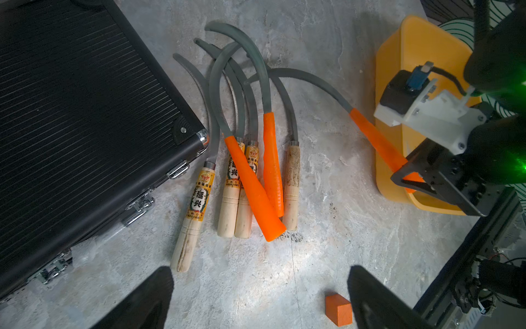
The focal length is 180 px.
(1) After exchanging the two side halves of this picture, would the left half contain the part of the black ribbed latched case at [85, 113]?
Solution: no
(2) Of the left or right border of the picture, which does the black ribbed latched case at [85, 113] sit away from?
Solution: right
